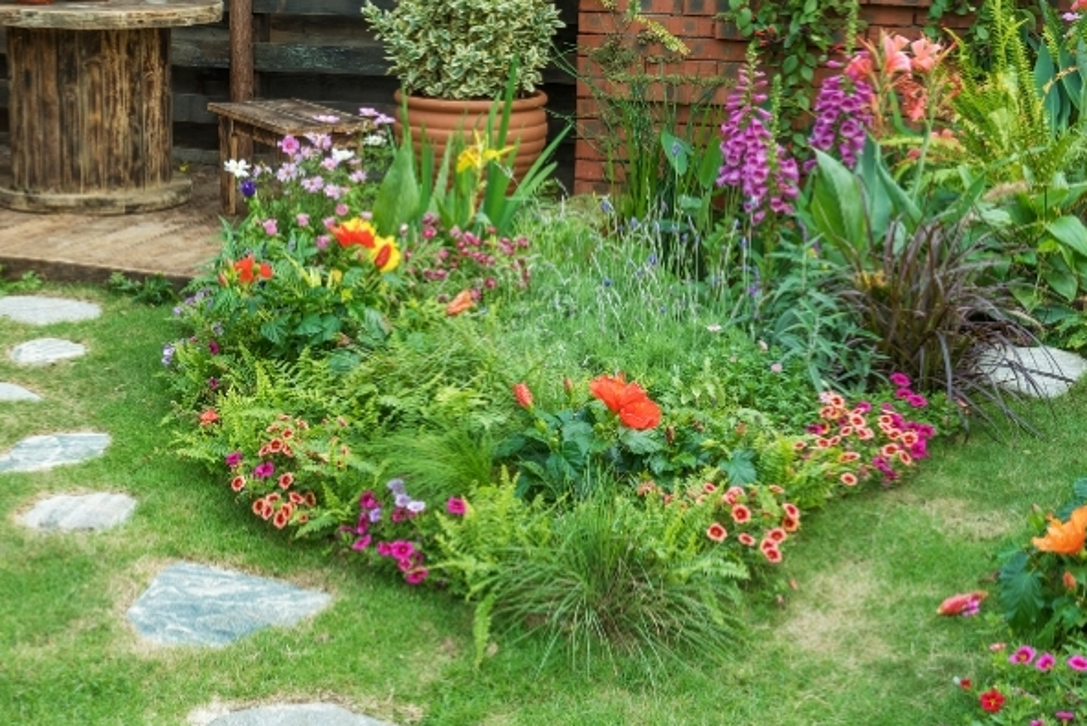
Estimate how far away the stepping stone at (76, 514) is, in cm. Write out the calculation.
Edges: (21, 514), (134, 509)
True size ≈ 27.4 cm
Size in pixels = √((134 − 21)² + (514 − 509)²) = 113 px
Focal length ≈ 1660 px
Distance = focal length × true size ÷ size in pixels = 1660 × 27.4 ÷ 113 = 402.5 cm
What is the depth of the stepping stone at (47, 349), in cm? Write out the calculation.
Edges: (9, 356), (83, 344)
True size ≈ 23.7 cm
Size in pixels = √((83 − 9)² + (356 − 344)²) = 75 px
Distance = focal length × true size ÷ size in pixels = 1660 × 23.7 ÷ 75 = 524.6 cm
